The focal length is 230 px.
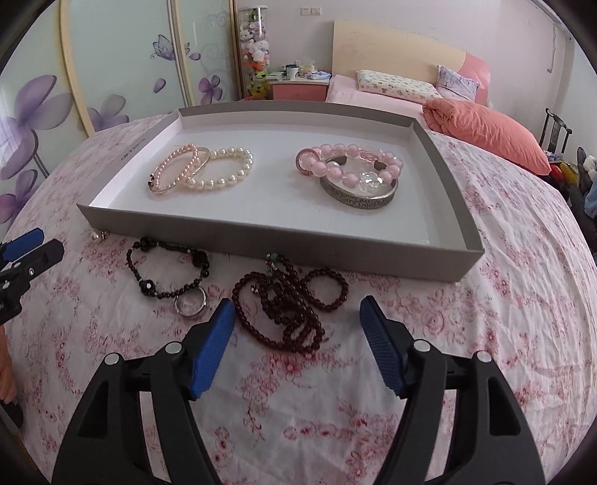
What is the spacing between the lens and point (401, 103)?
1.20m

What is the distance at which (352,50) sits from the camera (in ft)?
4.57

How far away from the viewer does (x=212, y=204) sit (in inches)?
6.99

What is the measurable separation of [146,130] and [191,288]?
36.6cm

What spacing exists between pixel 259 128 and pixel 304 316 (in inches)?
9.24

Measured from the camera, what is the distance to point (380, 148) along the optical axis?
0.23 m

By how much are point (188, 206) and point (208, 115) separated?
0.18m

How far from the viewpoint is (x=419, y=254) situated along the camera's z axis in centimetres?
11.2

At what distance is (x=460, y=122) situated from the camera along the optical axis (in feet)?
2.35

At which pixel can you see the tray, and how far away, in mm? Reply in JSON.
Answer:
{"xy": [336, 246], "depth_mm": 118}

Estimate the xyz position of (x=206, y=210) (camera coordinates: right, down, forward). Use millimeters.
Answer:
(-73, -25, 173)

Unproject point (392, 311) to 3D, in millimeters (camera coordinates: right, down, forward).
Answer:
(55, 40, 122)

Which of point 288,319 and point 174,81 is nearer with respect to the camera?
point 288,319

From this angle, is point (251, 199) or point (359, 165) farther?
point (359, 165)

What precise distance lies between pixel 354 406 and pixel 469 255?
0.339 ft

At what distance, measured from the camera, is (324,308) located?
0.12 m

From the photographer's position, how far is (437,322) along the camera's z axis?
0.12m

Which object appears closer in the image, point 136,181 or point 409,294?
point 409,294
